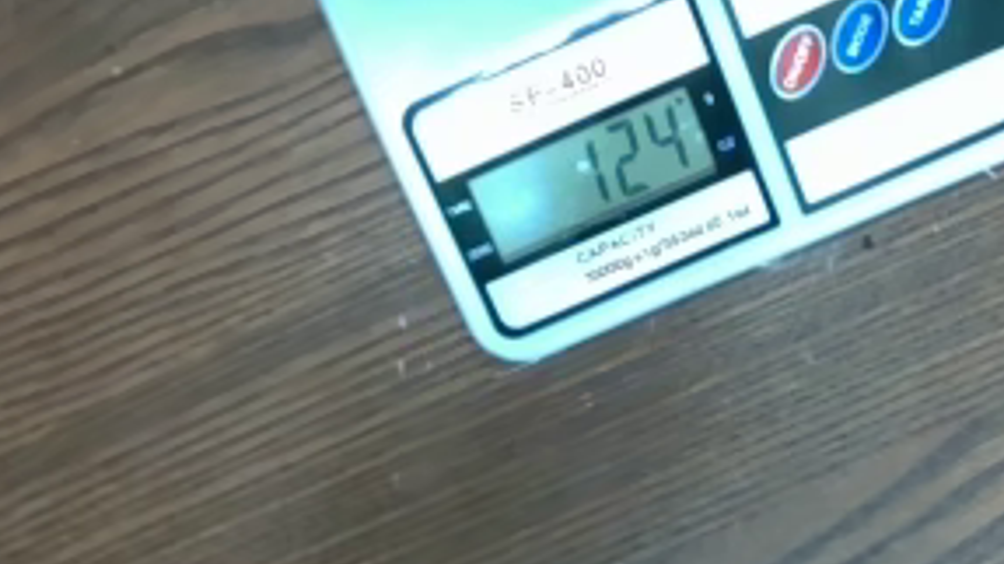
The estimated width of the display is 0.021 m.
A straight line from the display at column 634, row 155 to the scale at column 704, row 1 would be 0.036 m long.
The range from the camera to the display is 0.252 m.
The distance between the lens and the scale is 0.244 m.
